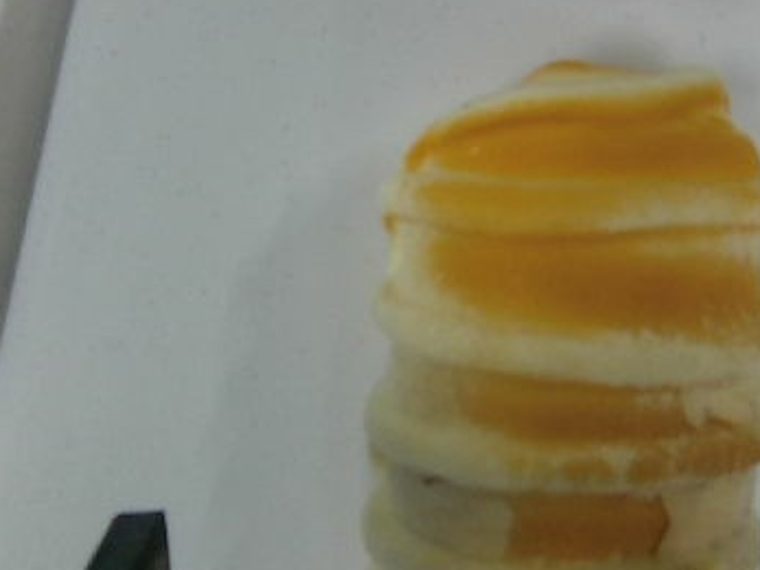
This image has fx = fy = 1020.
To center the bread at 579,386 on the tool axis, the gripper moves two centimetres to the right and three centimetres up.
